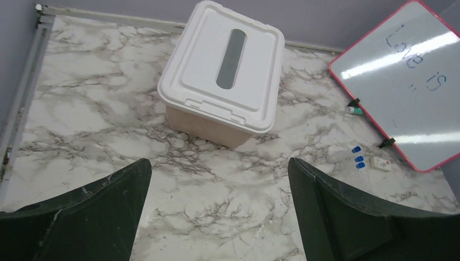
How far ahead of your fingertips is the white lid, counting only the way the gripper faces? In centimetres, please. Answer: Approximately 30.0 cm.
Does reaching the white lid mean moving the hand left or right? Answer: Left!
